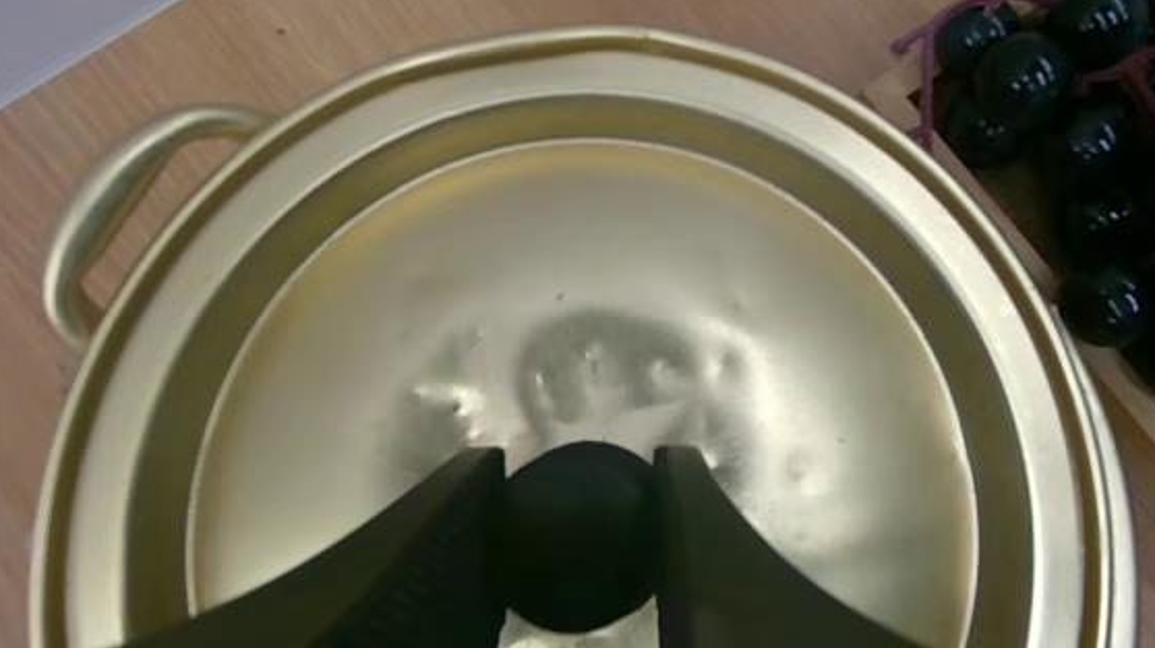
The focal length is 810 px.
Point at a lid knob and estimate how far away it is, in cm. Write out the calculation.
Pixel: (582, 566)
Edge pixels: (582, 442), (582, 632)
Span in the image = 632 - 442 = 190 px
True span: about 2.7 cm
Depth = focal length * true span / span in the image = 810 * 2.7 / 190 = 11.5 cm
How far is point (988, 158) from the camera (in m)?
0.19
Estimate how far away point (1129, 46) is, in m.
0.17
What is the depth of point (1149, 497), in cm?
19.9
